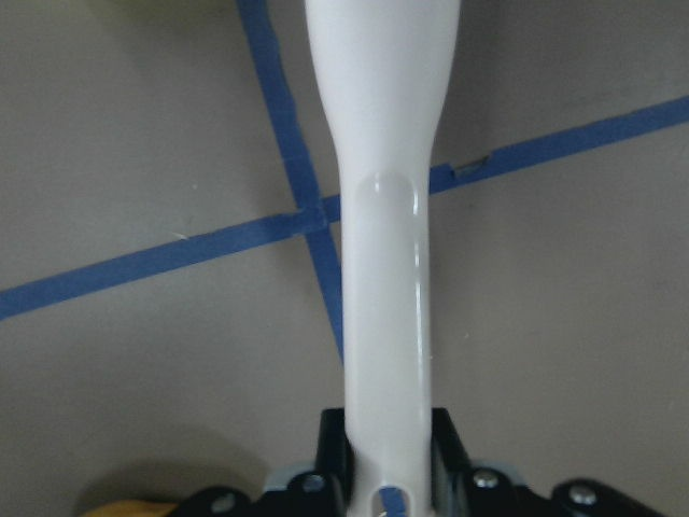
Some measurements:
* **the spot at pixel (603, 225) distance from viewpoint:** 20.4 centimeters
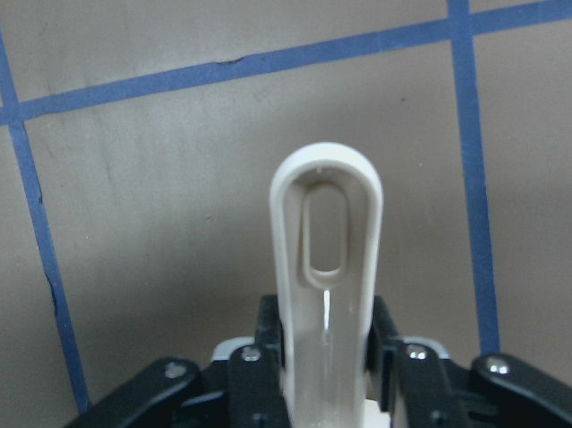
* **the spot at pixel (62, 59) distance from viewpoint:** 22.9 centimeters
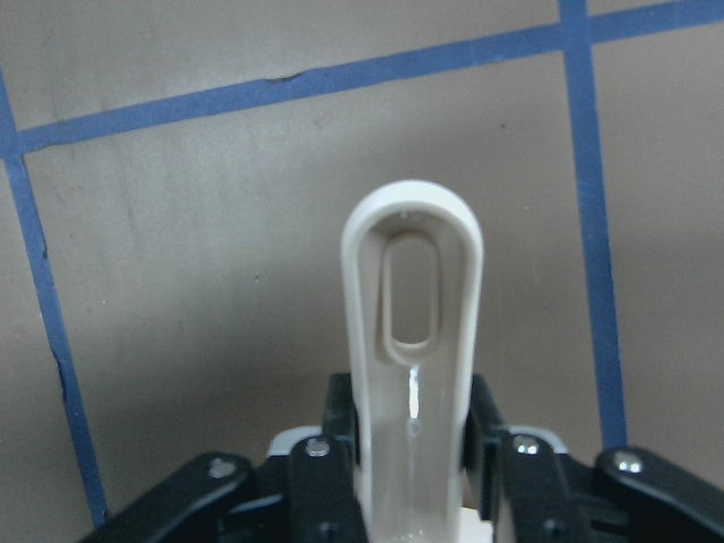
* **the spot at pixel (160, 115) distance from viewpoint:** 22.2 centimeters
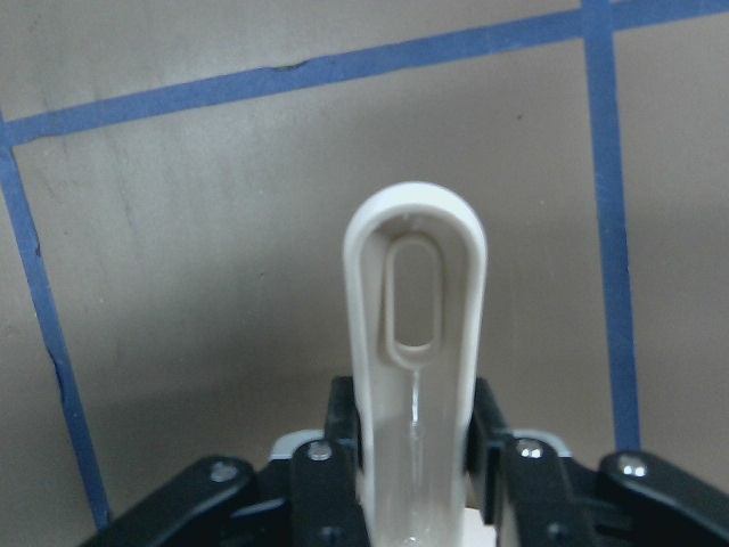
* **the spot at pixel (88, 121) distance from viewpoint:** 21.6 centimeters
